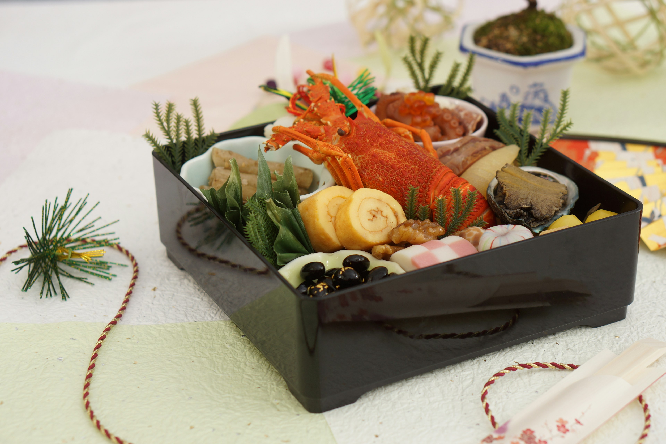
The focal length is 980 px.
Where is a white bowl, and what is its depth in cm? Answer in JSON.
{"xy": [251, 150], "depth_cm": 60.4}
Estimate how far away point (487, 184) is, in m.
0.564
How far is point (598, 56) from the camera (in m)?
0.907
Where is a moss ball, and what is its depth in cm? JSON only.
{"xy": [525, 33], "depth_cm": 73.4}
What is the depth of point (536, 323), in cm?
50.6
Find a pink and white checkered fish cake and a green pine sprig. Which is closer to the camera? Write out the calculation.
Pink and white checkered fish cake: at (433, 253), depth ≈ 49.2 cm
Green pine sprig: at (64, 247), depth ≈ 58.9 cm
Depths: 49.2 < 58.9
Closer: pink and white checkered fish cake
